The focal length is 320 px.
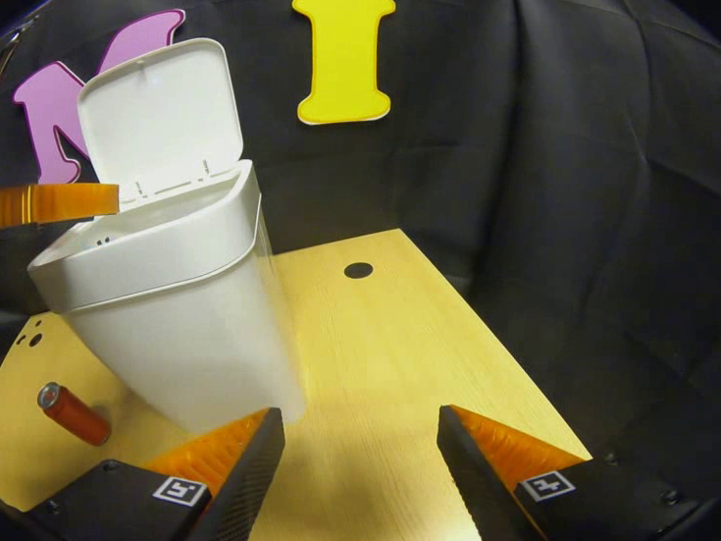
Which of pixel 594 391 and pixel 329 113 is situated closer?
pixel 329 113

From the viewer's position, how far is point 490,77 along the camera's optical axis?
460mm

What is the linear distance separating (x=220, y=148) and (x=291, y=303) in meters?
0.32

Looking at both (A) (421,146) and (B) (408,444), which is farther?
(A) (421,146)

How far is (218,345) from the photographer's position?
228 millimetres

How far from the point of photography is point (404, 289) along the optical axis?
0.54 meters

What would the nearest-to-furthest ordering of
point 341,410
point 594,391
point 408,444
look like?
point 408,444 < point 341,410 < point 594,391

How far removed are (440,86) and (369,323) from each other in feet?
1.60

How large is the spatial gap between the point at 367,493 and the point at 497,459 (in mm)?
240

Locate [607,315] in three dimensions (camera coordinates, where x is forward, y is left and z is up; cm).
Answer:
(46.4, -47.9, -9.3)

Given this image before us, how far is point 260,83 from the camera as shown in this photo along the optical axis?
1.279 feet

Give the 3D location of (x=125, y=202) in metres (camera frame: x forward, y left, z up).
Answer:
(0.302, 0.291, 0.099)

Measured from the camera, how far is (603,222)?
424 millimetres

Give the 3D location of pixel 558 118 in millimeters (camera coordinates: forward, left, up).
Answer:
(413, -352, 309)

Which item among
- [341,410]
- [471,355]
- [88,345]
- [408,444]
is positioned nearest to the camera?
[88,345]

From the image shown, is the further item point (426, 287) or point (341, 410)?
point (426, 287)

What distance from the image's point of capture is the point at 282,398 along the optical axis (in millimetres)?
298

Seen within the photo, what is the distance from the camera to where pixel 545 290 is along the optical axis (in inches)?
22.69

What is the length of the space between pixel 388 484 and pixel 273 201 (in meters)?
0.54

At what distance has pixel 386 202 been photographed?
0.63m

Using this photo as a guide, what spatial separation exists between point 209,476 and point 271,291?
0.22 m

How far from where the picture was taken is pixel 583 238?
1.537 ft

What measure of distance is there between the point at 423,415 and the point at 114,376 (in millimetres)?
503
